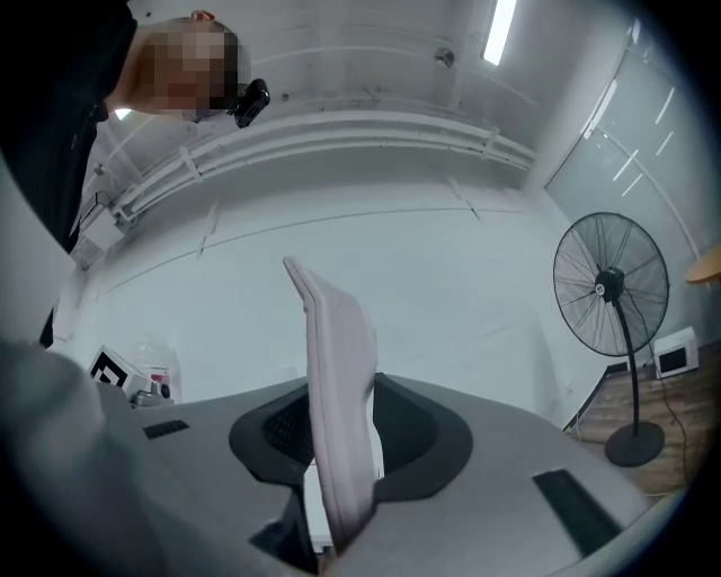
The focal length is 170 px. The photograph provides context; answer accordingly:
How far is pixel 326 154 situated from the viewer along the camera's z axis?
1.621m

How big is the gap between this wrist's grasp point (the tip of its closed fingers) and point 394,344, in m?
0.817

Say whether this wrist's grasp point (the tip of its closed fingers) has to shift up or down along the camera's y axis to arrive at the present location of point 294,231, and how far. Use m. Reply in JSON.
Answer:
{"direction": "up", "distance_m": 0.457}

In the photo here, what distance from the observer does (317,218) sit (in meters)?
1.221

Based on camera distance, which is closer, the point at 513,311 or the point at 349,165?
the point at 513,311

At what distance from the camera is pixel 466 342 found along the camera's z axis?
33.47 inches

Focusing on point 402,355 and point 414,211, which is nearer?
point 402,355

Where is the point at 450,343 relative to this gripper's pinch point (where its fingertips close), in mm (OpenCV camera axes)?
(512, 258, 746)

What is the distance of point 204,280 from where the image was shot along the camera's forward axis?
0.989m

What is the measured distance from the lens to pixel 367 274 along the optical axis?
1.028 m

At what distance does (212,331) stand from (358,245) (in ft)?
3.610

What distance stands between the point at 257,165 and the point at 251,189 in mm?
427

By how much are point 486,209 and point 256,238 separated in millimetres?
2049

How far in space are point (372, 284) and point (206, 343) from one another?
109.7cm

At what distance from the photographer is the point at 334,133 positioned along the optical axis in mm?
1063

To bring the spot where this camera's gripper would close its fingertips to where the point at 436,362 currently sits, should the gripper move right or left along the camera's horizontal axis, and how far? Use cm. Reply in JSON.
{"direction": "right", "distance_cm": 41.8}

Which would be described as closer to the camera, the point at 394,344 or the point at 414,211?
the point at 394,344

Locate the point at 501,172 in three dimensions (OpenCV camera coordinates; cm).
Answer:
(198.4, -158.5, 167.5)

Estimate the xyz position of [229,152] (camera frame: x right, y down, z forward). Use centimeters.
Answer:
(-107.5, -111.6, 98.0)

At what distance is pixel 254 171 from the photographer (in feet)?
5.143

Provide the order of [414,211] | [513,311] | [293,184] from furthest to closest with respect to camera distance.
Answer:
1. [293,184]
2. [414,211]
3. [513,311]

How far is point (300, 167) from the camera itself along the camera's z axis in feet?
5.185

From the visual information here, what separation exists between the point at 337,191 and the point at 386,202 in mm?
453

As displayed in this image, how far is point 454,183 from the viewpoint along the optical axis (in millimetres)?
1454

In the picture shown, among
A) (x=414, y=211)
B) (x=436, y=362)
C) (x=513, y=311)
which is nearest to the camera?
(x=436, y=362)

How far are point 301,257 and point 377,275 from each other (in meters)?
0.509

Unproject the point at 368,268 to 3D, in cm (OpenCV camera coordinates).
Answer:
(6.2, -11.4, 104.4)
